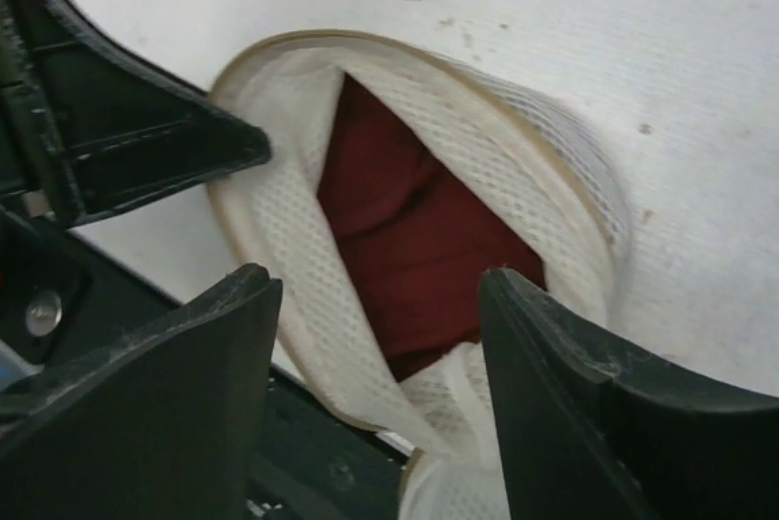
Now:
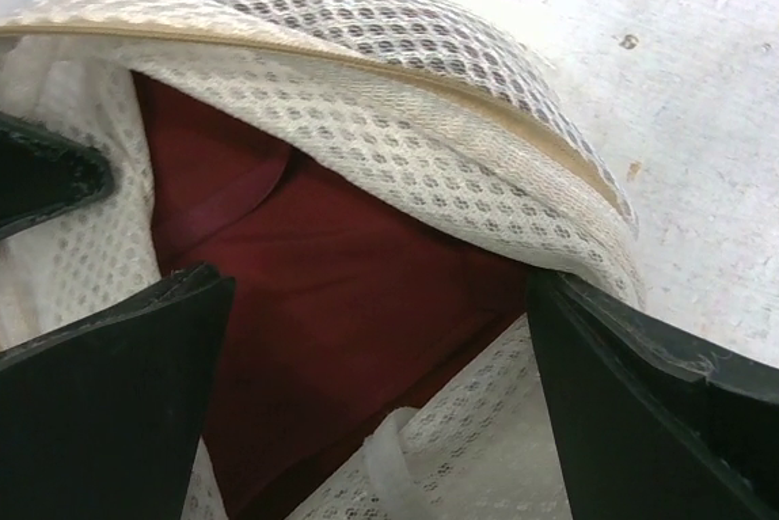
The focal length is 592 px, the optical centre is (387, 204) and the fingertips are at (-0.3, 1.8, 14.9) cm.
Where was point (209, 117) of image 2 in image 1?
[377, 141]
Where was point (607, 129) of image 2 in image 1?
[631, 186]
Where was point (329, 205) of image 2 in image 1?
[444, 213]
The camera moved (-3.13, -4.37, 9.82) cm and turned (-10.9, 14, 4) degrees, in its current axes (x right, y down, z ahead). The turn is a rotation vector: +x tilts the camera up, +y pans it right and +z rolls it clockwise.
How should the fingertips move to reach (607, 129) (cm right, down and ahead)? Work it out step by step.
Match in image 1: (631, 186)
Lens distortion: small
Corrected for the turn = (631, 186) rotated by (10.9, -14, -4) degrees = (473, 64)
Parallax in x = 473 - 607 = -134 px
Pixels from centre = 473 - 387 = 86 px
Depth = (focal length · move right - pixels from centre · move ahead) / parallax = (592 · (-3.13) - 86 · 9.82) / (-134) = (-1852.96 - 844.52) / (-134) = -2697.48 / (-134) = 20.1 cm
Right of the camera = (x - centre x) · depth / focal length = (607 - 387) · 20.1 / 592 = 7.5 cm
Down from the camera = (y - centre y) · depth / focal length = (129 - 204) · 20.1 / 592 = -2.5 cm
From the fingertips = (right, down, depth) - fingertips = (7.5, -2.5, 20.1) - (-0.3, 1.8, 14.9) = (7.8, -4.3, 5.2) cm
Between the fingers? no
